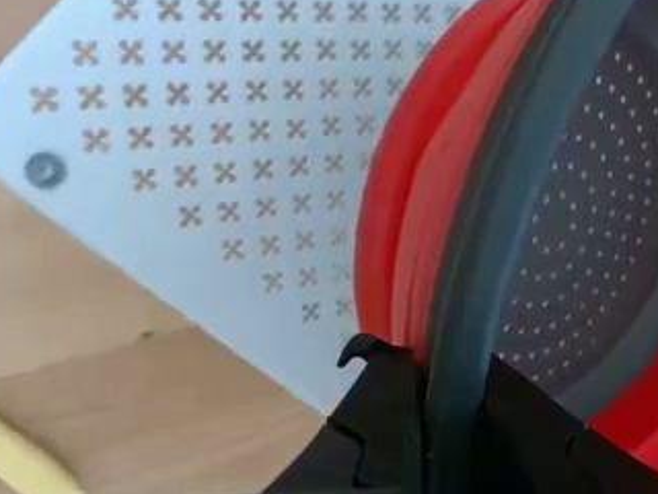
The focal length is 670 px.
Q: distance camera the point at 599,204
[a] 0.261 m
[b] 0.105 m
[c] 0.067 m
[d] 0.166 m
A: [d]
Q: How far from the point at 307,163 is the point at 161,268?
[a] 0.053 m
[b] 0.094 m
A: [a]
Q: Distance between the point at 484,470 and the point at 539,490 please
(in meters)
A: 0.018 m.
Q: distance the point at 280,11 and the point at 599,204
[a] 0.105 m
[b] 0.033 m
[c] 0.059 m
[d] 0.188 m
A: [a]
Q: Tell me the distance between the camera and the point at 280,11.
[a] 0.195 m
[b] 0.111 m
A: [a]
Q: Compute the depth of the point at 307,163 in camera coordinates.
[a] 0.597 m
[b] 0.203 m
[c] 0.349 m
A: [b]
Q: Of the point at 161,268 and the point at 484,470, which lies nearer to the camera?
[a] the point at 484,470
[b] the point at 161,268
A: [a]
